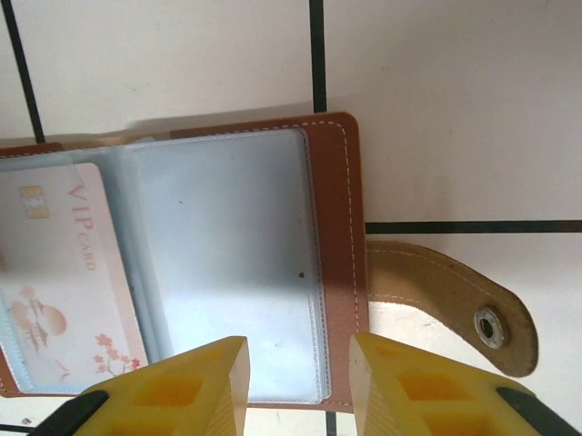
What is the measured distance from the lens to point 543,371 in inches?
4.70

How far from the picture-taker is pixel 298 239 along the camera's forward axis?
4.44 inches

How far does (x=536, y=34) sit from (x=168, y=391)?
0.124 m

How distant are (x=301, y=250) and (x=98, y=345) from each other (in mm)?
90

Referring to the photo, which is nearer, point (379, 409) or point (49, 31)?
point (379, 409)

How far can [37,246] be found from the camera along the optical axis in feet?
0.420

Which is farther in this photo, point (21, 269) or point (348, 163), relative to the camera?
point (21, 269)

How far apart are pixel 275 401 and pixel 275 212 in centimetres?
7.2

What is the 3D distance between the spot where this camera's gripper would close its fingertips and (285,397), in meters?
0.046

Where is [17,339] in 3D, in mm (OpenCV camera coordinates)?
(-110, 47, 143)

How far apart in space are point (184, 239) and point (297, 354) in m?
0.055

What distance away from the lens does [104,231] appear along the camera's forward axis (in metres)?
0.122

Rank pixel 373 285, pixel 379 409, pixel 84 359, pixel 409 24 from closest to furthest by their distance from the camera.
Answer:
pixel 379 409 → pixel 409 24 → pixel 373 285 → pixel 84 359

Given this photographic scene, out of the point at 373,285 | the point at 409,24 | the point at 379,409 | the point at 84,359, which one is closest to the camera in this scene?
the point at 379,409

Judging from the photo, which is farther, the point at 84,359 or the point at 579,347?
the point at 84,359

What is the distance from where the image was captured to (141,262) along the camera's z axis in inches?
4.81

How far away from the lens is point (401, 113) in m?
0.104

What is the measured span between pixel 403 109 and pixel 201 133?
0.062m

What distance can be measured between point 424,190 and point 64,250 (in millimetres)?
124

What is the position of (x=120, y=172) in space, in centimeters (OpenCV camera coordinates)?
(-5.5, -1.6, 11.5)

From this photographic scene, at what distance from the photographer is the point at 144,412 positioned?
58 mm

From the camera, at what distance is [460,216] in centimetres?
11.0

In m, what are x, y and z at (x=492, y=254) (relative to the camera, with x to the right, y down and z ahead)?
(0.063, 0.010, 0.112)

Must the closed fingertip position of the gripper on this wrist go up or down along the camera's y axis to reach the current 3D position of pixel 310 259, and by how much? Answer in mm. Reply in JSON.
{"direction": "up", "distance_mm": 23}

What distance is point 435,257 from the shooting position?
112 millimetres

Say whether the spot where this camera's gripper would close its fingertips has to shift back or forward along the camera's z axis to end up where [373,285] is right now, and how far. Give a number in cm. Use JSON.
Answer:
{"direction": "forward", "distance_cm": 2.5}

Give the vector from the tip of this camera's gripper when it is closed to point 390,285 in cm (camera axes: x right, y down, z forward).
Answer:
(3.1, -1.4, 2.4)
